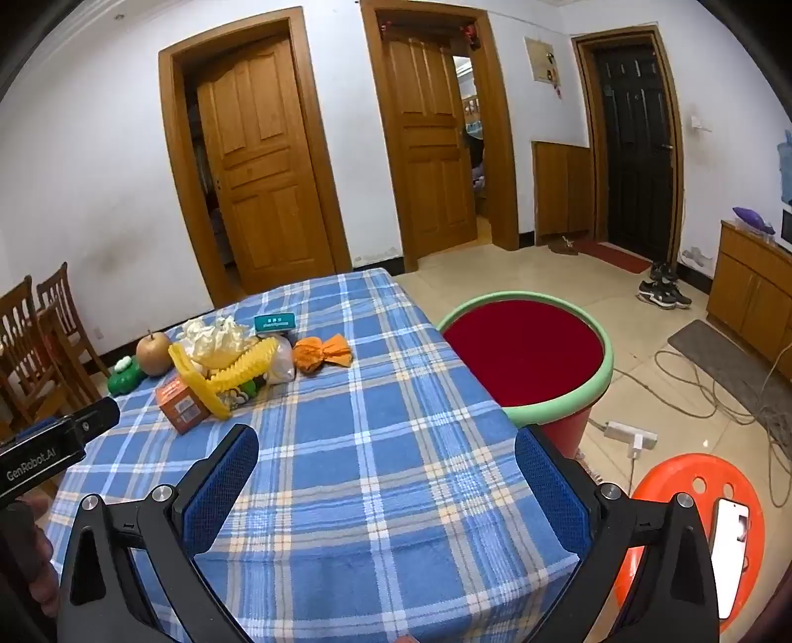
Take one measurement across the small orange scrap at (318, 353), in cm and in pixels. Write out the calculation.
Physical span ~ 6.4 cm
Edges: (293, 358), (350, 348)
Apparent span = sqrt((350 - 293)**2 + (358 - 348)**2) = 58 px
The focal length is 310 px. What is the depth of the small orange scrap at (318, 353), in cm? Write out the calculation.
Depth = focal length * physical span / apparent span = 310 * 6.4 / 58 = 34.2 cm
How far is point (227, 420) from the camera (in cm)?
27.9
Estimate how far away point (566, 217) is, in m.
2.18
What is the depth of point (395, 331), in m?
0.38
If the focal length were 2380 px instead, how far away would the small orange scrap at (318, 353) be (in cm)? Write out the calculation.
Depth = focal length * physical span / apparent span = 2380 * 6.4 / 58 = 262.6 cm
